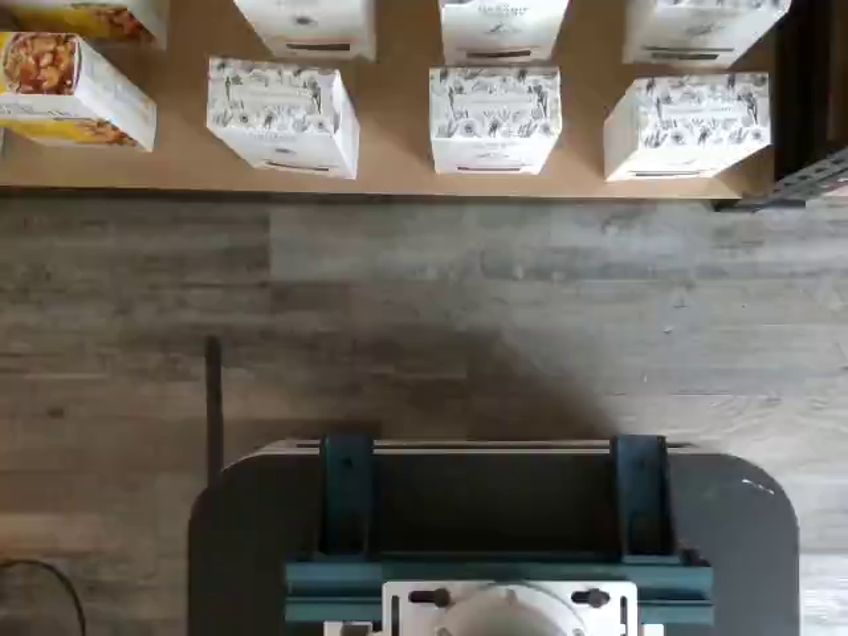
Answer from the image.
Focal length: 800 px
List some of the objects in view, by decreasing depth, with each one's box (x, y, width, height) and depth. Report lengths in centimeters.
- white patterned box: [440, 0, 128, 65]; 83.3 cm
- white patterned box: [624, 0, 167, 68]; 83.1 cm
- white patterned box: [207, 57, 152, 122]; 75.0 cm
- white patterned box: [429, 68, 134, 107]; 74.7 cm
- white patterned box: [604, 73, 167, 107]; 74.3 cm
- yellow and white food box: [0, 32, 156, 119]; 74.1 cm

